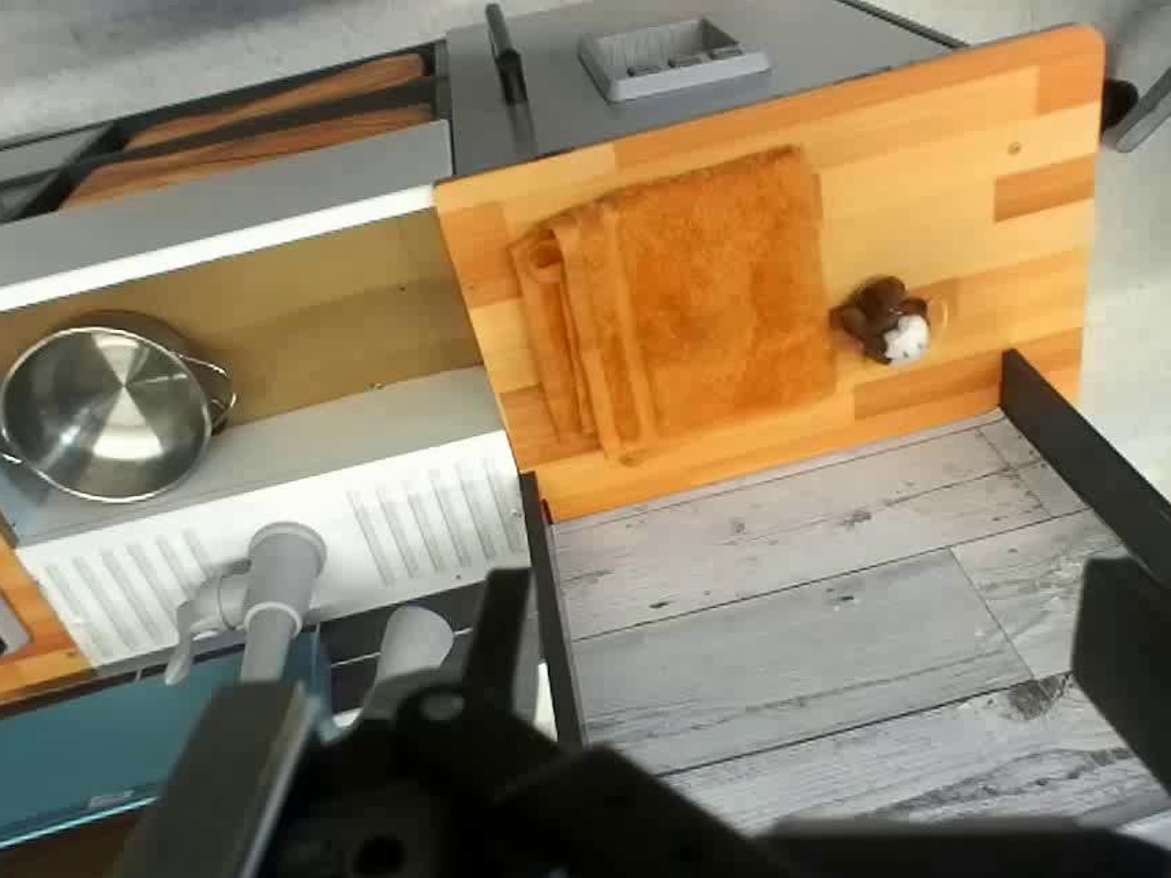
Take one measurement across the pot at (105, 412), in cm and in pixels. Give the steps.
Physical span: about 11.3 cm
Edge pixels: (76, 498), (137, 335)
Apparent span = sqrt((137 - 76)^2 + (498 - 335)^2) = 174 px
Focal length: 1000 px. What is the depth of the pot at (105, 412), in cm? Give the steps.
Depth = focal length * physical span / apparent span = 1000 * 11.3 / 174 = 64.9 cm
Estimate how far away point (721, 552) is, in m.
0.628
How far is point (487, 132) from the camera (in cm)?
63.5
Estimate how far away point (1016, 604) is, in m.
0.539
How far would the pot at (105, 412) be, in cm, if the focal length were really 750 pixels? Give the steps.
Depth = focal length * physical span / apparent span = 750 * 11.3 / 174 = 48.7 cm
